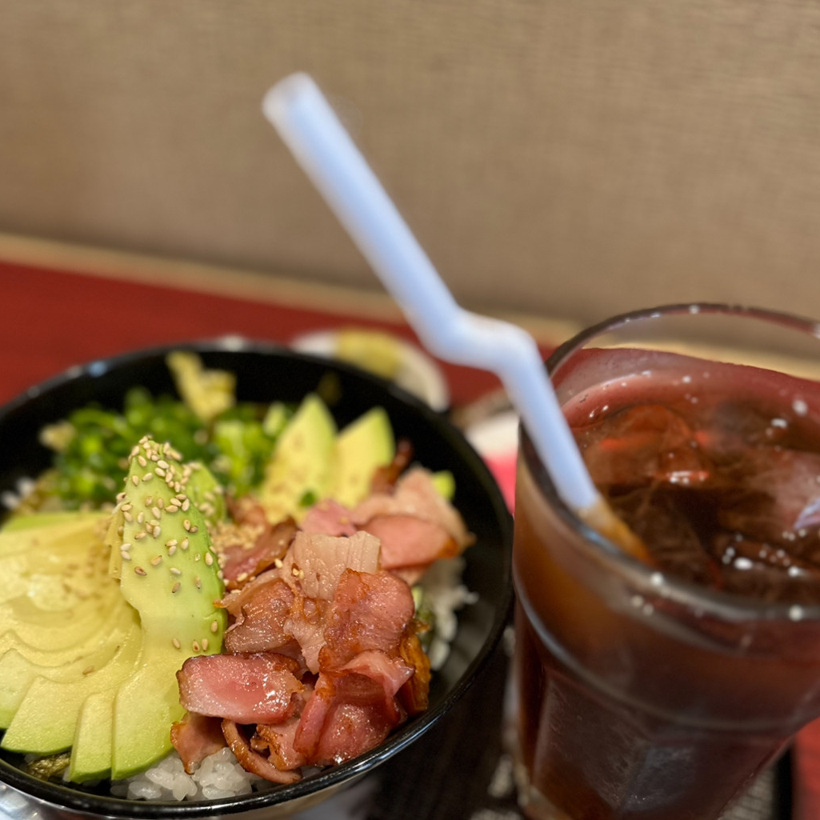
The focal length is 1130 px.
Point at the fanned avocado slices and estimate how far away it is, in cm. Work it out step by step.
Location: (91, 618)
Endpoints: (2, 743), (198, 466)
Size in the image = √((198 - 2)² + (743 - 466)²) = 339 px
Physical size ≈ 9.0 cm
Depth = focal length × physical size / size in the image = 1130 × 9.0 / 339 = 30.0 cm
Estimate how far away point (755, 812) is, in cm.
32.4
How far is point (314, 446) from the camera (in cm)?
38.0
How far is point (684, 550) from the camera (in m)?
0.264
